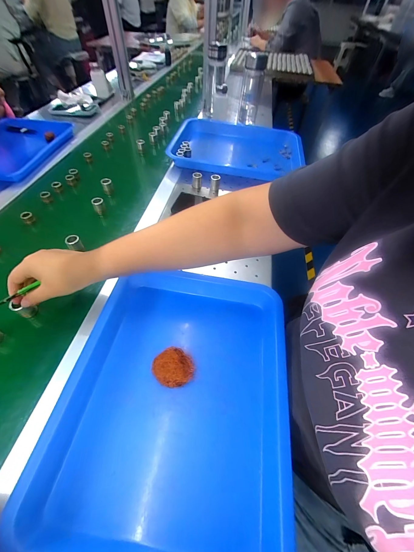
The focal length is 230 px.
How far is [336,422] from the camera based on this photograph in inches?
7.65

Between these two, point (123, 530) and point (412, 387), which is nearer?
point (412, 387)

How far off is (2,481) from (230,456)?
260mm

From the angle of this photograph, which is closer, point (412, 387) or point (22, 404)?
point (412, 387)

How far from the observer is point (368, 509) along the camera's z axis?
0.149 meters

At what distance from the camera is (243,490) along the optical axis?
0.249 meters

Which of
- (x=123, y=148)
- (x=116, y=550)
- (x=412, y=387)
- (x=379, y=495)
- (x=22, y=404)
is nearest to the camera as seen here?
(x=379, y=495)

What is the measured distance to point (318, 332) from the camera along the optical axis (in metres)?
0.236

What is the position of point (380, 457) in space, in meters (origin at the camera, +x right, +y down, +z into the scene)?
(0.119, 0.125, 0.157)

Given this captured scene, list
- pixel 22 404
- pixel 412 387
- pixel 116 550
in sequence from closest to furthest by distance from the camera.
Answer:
1. pixel 412 387
2. pixel 116 550
3. pixel 22 404

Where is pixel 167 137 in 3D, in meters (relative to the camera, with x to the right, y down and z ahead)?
(-0.138, -0.479, 0.792)

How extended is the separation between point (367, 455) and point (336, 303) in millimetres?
117

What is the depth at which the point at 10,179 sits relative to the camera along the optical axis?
1.825ft

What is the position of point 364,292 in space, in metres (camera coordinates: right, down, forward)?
(0.138, 0.015, 0.201)

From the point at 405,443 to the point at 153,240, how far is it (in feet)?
0.974

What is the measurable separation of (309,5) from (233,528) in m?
2.916

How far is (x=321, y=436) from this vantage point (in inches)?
7.74

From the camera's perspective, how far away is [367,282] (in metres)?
0.198

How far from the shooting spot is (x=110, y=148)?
709 mm

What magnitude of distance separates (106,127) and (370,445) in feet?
3.474

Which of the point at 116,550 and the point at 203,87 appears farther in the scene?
the point at 203,87

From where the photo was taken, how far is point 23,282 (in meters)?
0.313

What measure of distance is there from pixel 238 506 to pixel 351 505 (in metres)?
0.130
